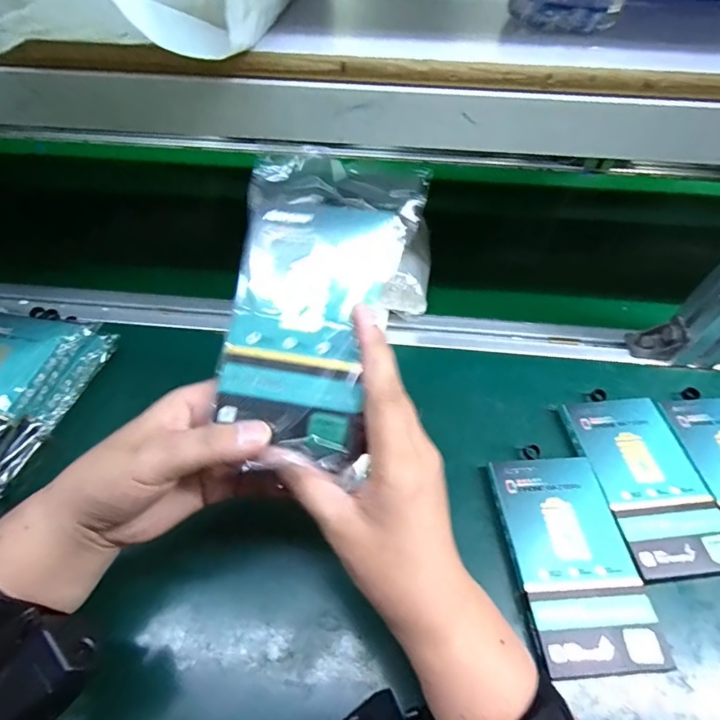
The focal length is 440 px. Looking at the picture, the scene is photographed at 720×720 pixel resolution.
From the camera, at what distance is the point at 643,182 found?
2.059 feet

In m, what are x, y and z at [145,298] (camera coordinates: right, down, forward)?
(-0.233, -0.067, 0.469)

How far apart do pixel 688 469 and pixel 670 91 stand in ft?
0.89

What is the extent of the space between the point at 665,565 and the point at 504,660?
0.549 feet

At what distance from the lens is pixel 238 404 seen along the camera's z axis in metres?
0.23

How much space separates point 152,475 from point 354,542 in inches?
4.02

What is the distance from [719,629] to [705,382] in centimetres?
21.0

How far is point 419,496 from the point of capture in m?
0.21

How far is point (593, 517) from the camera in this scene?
1.079 ft

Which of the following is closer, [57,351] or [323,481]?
[323,481]

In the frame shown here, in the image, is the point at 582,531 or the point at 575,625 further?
the point at 582,531

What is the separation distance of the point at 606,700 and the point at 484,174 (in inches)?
21.74

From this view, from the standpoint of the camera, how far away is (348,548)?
0.716ft

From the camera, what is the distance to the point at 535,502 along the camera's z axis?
33.5 cm

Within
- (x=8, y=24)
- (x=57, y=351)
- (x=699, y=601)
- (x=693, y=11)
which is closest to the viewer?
(x=8, y=24)

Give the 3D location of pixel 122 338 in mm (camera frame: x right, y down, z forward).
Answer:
(-221, -20, 401)

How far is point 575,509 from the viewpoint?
33.1 cm

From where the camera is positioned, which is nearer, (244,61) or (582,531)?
(244,61)

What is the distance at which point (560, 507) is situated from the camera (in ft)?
1.09

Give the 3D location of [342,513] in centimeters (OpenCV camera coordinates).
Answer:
(-0.9, 7.4, 21.9)

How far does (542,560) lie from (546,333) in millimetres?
229

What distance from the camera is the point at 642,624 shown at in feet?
0.96

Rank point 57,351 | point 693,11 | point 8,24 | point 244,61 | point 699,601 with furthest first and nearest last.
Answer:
point 693,11 > point 57,351 > point 699,601 > point 244,61 > point 8,24
